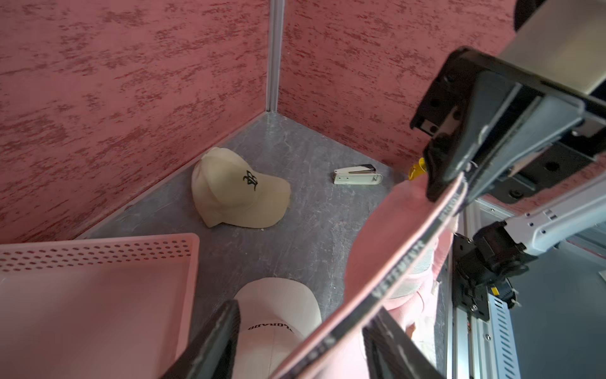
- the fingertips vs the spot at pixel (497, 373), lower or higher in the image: Higher.
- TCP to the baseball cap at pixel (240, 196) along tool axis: 36.7 cm.
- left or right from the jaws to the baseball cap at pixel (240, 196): Left.
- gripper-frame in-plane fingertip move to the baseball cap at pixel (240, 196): Left: 13.7 cm, down: 14.9 cm.
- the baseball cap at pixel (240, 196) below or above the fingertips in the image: Above.
